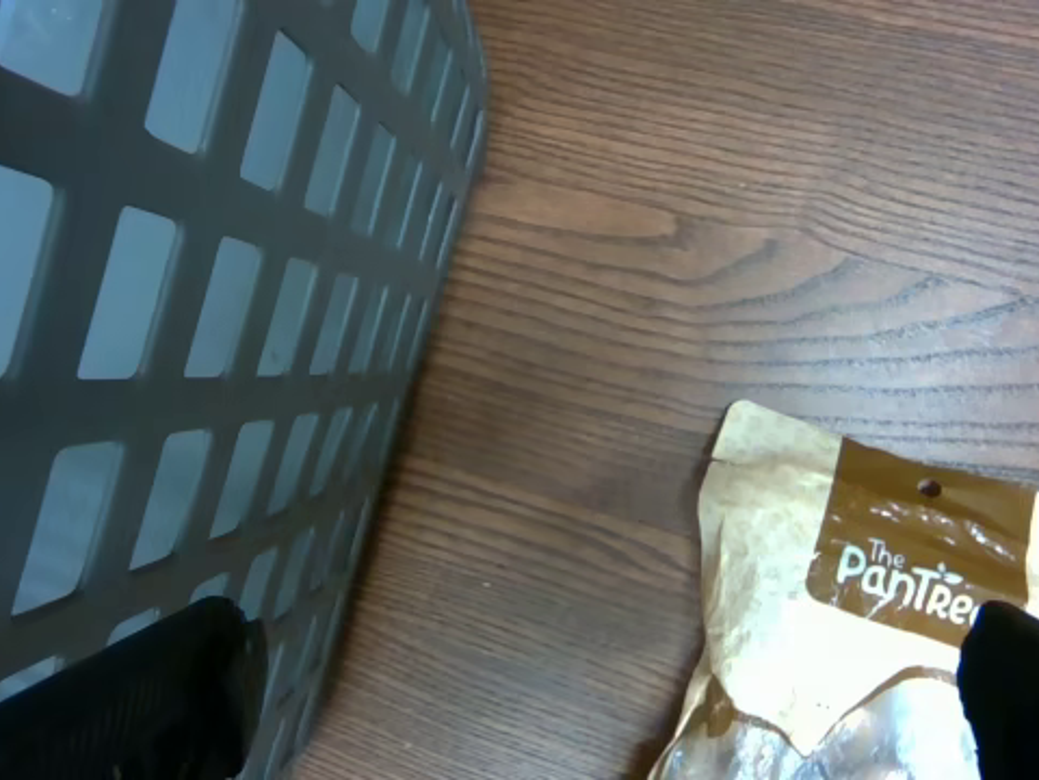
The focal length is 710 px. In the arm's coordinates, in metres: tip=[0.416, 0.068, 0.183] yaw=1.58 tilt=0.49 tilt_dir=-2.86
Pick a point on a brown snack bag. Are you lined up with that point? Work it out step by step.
Brown snack bag: at (862, 542)
Spot straight below the gripper: (651, 486)
Gap right in the picture ≈ 0.074 m
Gap up in the picture ≈ -0.015 m
Picture right, in the arm's axes = (cos(yaw), sin(yaw)) = (cos(1.58), sin(1.58)) = (-0.009, 1.000)
Picture up, in the arm's axes = (-sin(yaw), cos(yaw)) = (-1.000, -0.009)
Move = gap right × picture right + gap up × picture up = 0.074 × (-0.009, 1.000) + (-0.015) × (-1.000, -0.009) = (0.014, 0.074) m
New position = tip + move = (0.416, 0.068) + (0.014, 0.074) = (0.430, 0.142) m
Distance to move = √(0.014² + 0.074²) = 0.075 m
Lined up (within 0.02 m)? 0.075 ≥ 0.02, so no
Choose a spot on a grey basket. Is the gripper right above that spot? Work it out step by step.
Grey basket: at (189, 163)
Spot straight below the gripper: (651, 486)
Gap right in the picture ≈ -0.068 m
Gap up in the picture ≈ 0.072 m
Picture right, in the arm's axes = (cos(yaw), sin(yaw)) = (cos(1.58), sin(1.58)) = (-0.009, 1.000)
Picture up, in the arm's axes = (-sin(yaw), cos(yaw)) = (-1.000, -0.009)
Move = gap right × picture right + gap up × picture up = -0.068 × (-0.009, 1.000) + 0.072 × (-1.000, -0.009) = (-0.071, -0.069) m
New position = tip + move = (0.416, 0.068) + (-0.071, -0.069) = (0.345, -0.001) m
Distance to move = √((-0.071)² + (-0.069)²) = 0.099 m
Lined up (within 0.02 m)? 0.099 ≥ 0.02, so no
